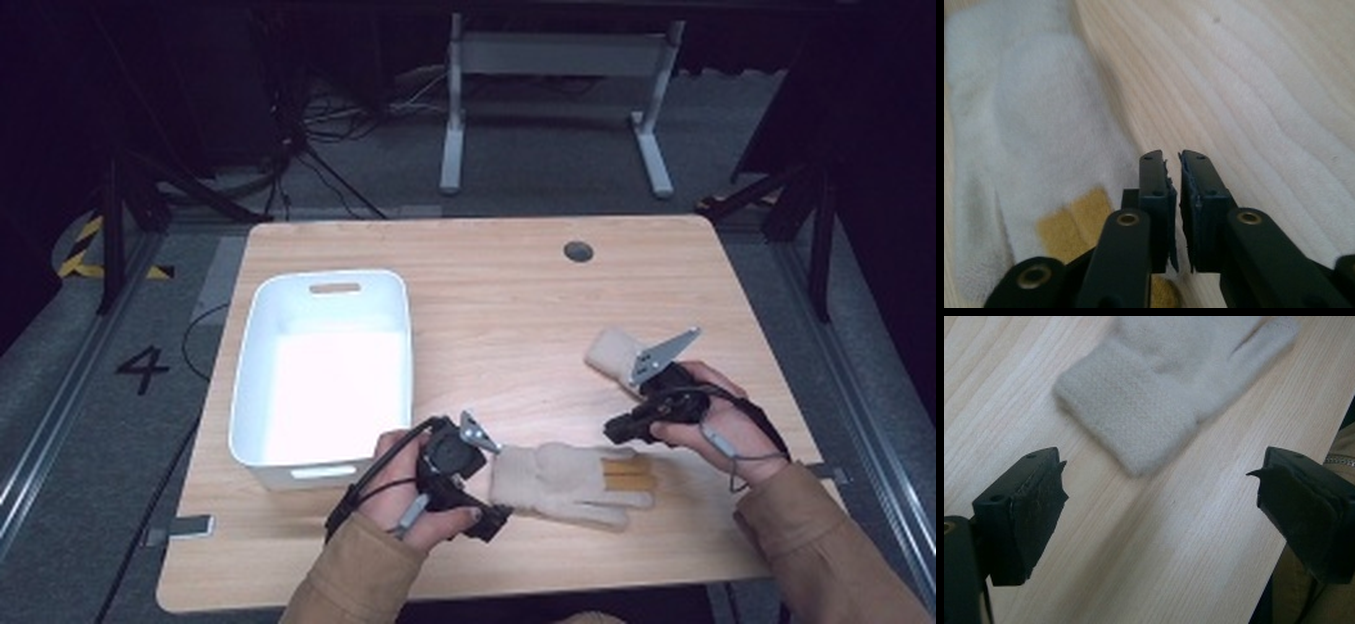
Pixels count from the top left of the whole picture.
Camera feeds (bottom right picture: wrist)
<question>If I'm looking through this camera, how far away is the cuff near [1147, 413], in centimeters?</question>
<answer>16.0 centimeters.</answer>
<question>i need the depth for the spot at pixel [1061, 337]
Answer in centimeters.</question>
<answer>17.9 centimeters.</answer>
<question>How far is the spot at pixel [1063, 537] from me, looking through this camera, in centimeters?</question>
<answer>15.3 centimeters.</answer>
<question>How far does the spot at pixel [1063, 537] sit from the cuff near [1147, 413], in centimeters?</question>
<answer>8.5 centimeters.</answer>
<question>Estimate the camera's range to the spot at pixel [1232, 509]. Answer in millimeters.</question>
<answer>173 millimeters.</answer>
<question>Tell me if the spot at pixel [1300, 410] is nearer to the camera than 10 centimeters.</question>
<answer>No.</answer>
